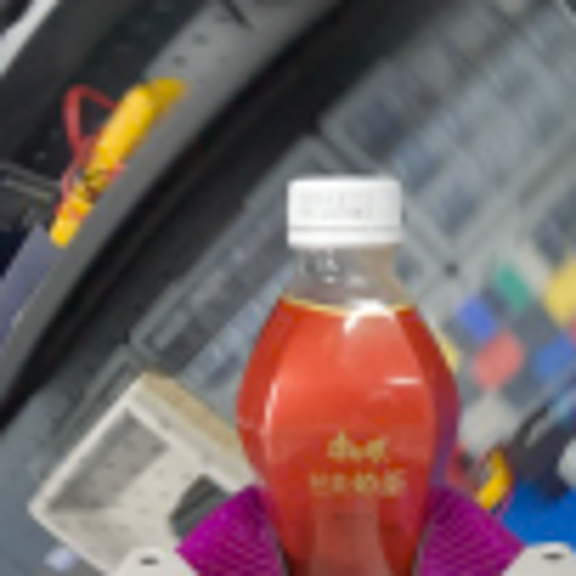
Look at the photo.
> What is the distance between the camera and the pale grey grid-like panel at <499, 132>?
16.6 in
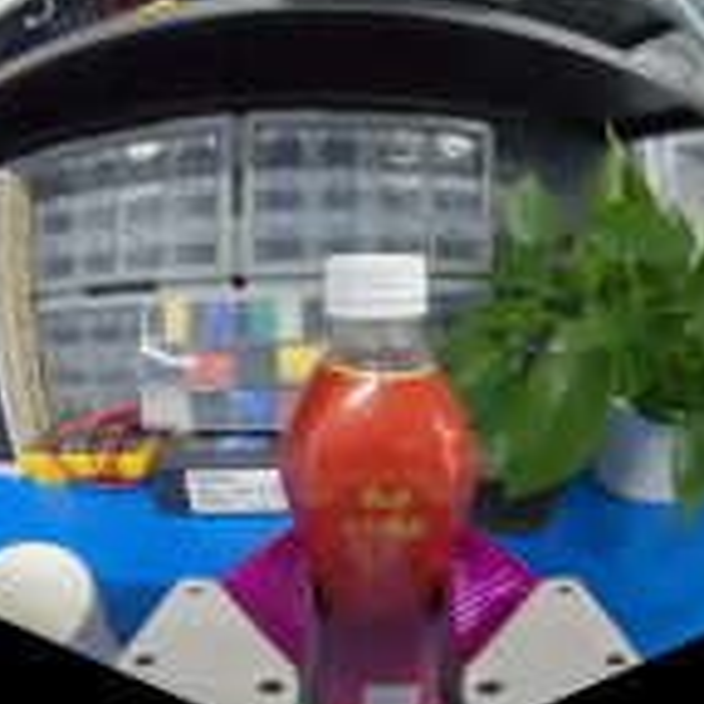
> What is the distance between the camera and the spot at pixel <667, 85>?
11.7 in
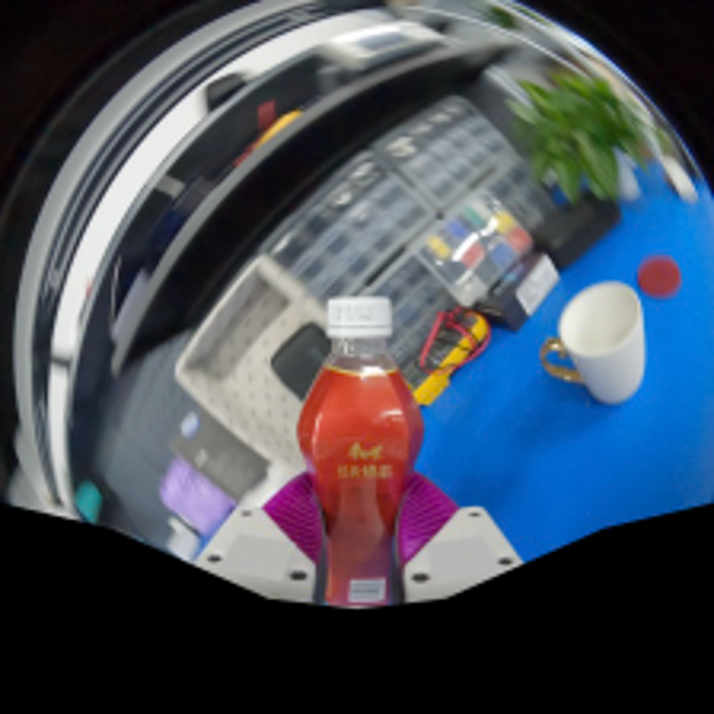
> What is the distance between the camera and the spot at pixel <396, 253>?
18.5 in
